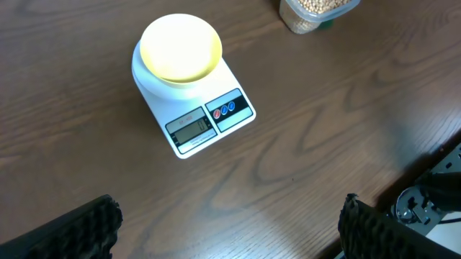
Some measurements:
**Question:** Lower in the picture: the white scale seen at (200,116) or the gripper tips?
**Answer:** The gripper tips.

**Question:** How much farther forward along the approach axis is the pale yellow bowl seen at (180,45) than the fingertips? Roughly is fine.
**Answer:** Approximately 33 cm.

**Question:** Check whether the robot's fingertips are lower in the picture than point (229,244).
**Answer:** No.

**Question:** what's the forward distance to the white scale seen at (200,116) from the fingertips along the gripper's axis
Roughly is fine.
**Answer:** Approximately 28 cm.

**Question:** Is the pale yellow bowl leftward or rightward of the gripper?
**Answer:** Left.

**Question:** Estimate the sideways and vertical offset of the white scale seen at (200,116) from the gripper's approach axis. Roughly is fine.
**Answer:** 5 cm to the left; 8 cm down.

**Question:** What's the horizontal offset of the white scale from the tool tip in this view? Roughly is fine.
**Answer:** 5 cm to the left.

